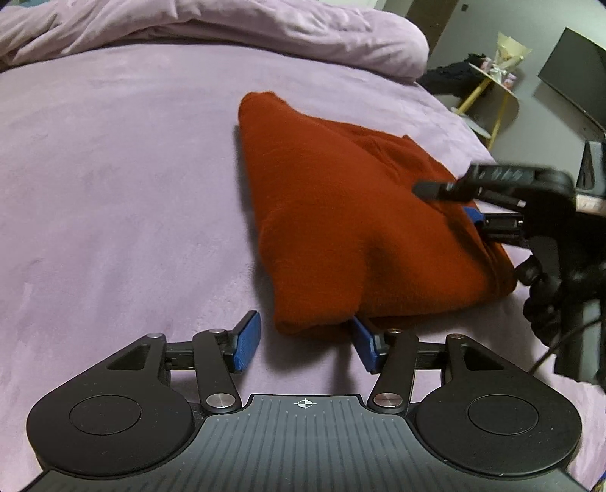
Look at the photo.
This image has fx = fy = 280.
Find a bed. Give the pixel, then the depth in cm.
(113, 189), 19.1 cm
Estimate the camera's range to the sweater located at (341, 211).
around 14.6 cm
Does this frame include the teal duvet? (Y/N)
N
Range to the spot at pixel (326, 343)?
around 16.4 cm
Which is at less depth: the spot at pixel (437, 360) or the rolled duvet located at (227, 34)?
the spot at pixel (437, 360)
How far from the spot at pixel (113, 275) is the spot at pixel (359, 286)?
around 14.8 cm
